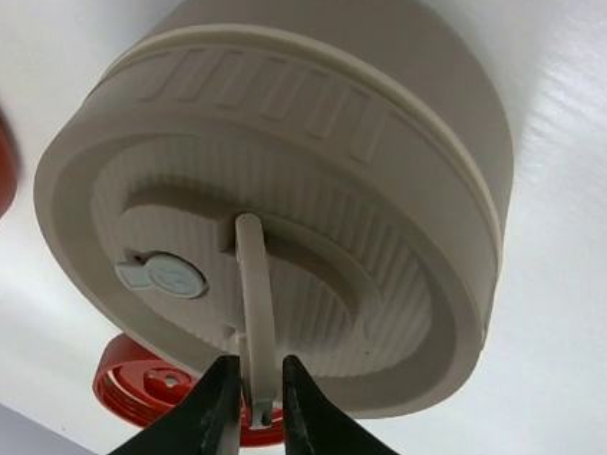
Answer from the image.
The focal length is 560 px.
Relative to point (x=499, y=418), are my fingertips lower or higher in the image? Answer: higher
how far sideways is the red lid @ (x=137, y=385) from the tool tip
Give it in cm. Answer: left 6.8 cm
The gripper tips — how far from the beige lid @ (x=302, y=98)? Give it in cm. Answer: 7.2 cm
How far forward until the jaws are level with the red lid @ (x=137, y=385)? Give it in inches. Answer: 3.3 in
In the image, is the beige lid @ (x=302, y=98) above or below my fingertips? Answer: above
